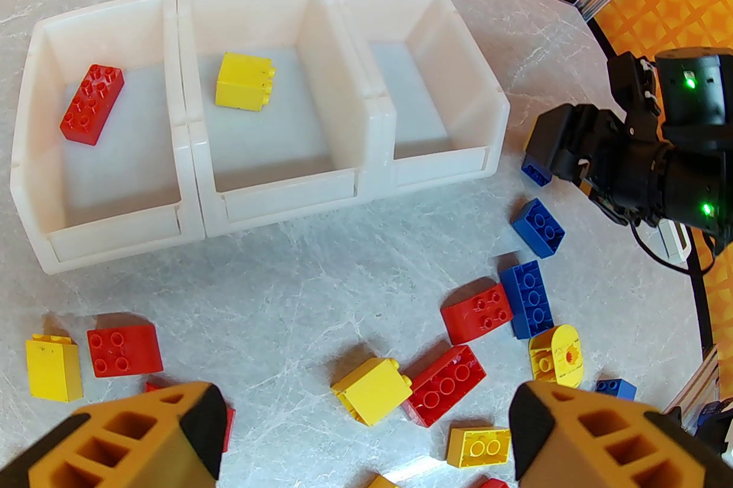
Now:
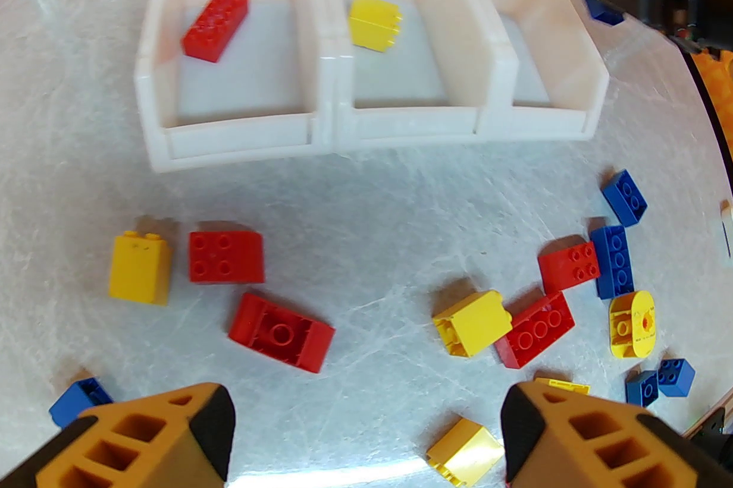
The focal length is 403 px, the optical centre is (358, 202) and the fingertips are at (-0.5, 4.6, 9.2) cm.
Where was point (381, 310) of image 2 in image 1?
[277, 386]
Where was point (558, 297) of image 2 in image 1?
[464, 350]
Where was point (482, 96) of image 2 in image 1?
[359, 155]
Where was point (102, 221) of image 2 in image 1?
[15, 318]
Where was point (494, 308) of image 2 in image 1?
[389, 376]
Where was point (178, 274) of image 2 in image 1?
[87, 368]
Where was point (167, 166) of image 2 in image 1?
[56, 269]
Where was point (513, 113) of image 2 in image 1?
[396, 167]
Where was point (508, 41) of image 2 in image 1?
[386, 90]
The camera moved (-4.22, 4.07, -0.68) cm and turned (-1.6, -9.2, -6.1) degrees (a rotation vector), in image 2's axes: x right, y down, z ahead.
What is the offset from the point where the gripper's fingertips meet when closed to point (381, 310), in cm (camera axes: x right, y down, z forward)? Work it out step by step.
Match in image 1: (277, 386)
Lens distortion: too large to triangulate
Depth by eye ≈ 26.4 cm
Right of the camera ≈ 1.6 cm
Down from the camera ≈ 7.3 cm
Offset = (right, down, depth) - fingertips = (1.6, 7.3, 26.4) - (-0.5, 4.6, 9.2) = (2.1, 2.7, 17.2) cm
Between the fingers? no
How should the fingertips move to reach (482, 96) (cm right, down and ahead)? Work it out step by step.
Match in image 1: (359, 155)
Lens distortion: too large to triangulate
Depth by eye ≈ 27.3 cm
Right of the camera ≈ 9.0 cm
Down from the camera ≈ -7.7 cm
Offset = (right, down, depth) - fingertips = (9.0, -7.7, 27.3) - (-0.5, 4.6, 9.2) = (9.5, -12.3, 18.1) cm
Between the fingers? no
